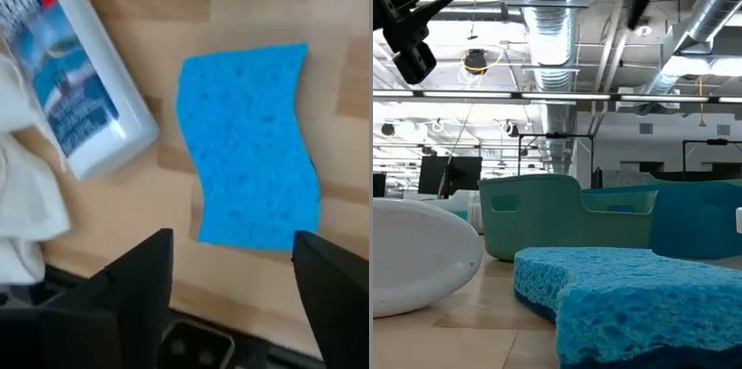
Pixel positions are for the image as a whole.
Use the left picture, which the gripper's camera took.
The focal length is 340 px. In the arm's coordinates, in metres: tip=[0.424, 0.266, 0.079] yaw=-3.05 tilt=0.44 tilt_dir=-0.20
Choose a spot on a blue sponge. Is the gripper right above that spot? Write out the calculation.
Blue sponge: pixel (253, 144)
Going straight down, the gripper lands at: (281, 191)
Error right in the picture: about -0.016 m
Error up in the picture: about 0.024 m
Picture right, in the arm's axes = (cos(yaw), sin(yaw)) = (cos(-3.05), sin(-3.05)) = (-0.996, -0.091)
Picture up, in the arm's axes = (-sin(yaw), cos(yaw)) = (0.091, -0.996)
Move = error right * picture right + error up * picture up = -0.016 * (-0.996, -0.091) + 0.024 * (0.091, -0.996) = (0.018, -0.022) m
Target = tip + move = (0.424, 0.266) + (0.018, -0.022) = (0.442, 0.244) m
Length of the move = sqrt(0.018^2 + (-0.022)^2) = 0.028 m
Lined up (within 0.02 m)? 0.028 >= 0.02, so no
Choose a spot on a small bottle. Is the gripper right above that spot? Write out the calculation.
Small bottle: pixel (72, 87)
Going straight down, the gripper lands at: (281, 191)
Error right in the picture: about -0.114 m
Error up in the picture: about 0.053 m
Picture right, in the arm's axes = (cos(yaw), sin(yaw)) = (cos(-3.05), sin(-3.05)) = (-0.996, -0.091)
Picture up, in the arm's axes = (-sin(yaw), cos(yaw)) = (0.091, -0.996)
Move = error right * picture right + error up * picture up = -0.114 * (-0.996, -0.091) + 0.053 * (0.091, -0.996) = (0.118, -0.042) m
Target = tip + move = (0.424, 0.266) + (0.118, -0.042) = (0.542, 0.224) m
Length of the move = sqrt(0.118^2 + (-0.042)^2) = 0.125 m
Lined up (within 0.02 m)? 0.125 >= 0.02, so no
